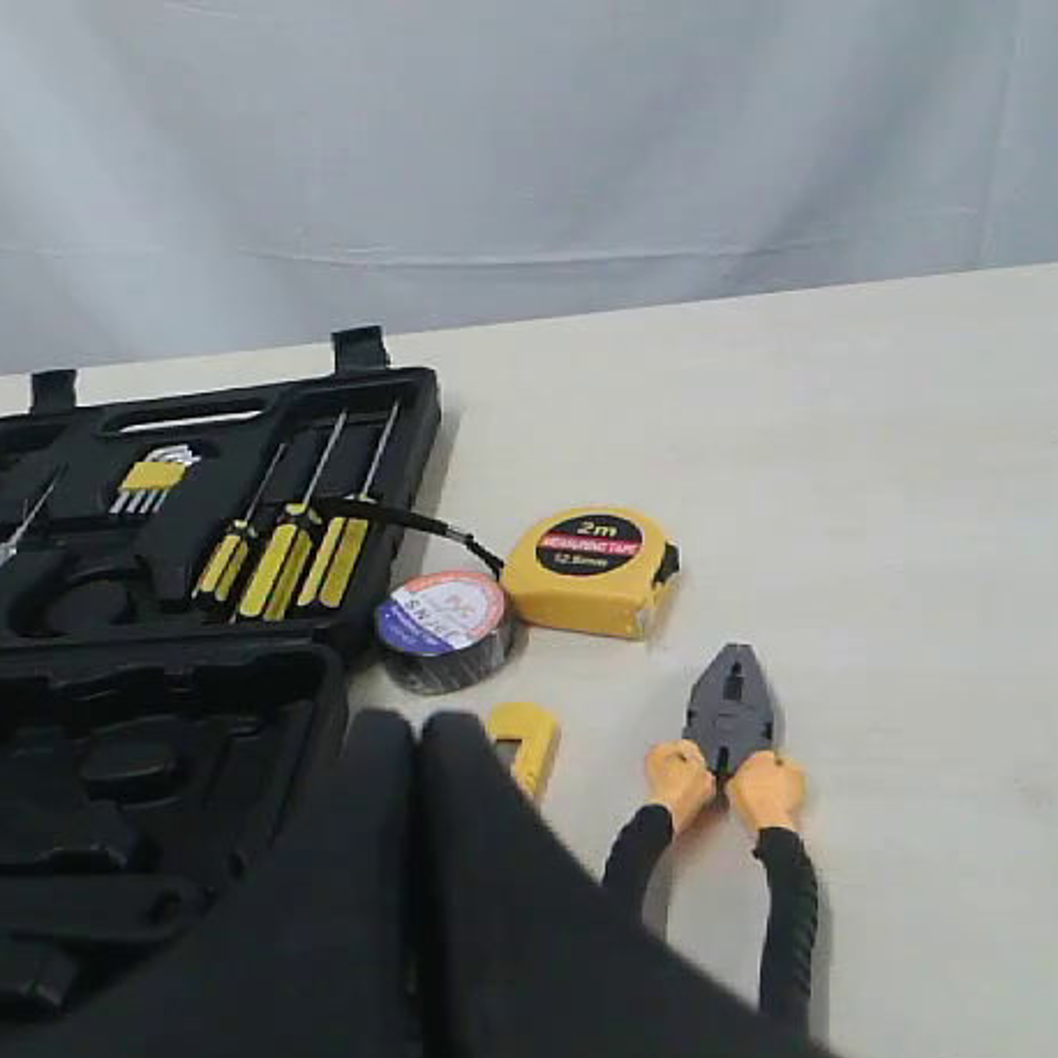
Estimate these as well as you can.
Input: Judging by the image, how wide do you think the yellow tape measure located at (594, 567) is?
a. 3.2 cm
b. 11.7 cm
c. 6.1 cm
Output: c. 6.1 cm
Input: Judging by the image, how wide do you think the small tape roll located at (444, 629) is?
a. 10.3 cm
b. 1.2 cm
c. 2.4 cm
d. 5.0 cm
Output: d. 5.0 cm
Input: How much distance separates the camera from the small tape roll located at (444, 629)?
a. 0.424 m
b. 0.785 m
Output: a. 0.424 m
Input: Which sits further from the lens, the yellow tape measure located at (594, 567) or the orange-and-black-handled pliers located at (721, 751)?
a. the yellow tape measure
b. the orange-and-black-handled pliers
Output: a. the yellow tape measure
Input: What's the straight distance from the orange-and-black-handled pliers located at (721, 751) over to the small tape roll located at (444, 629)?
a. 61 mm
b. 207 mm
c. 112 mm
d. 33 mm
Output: c. 112 mm
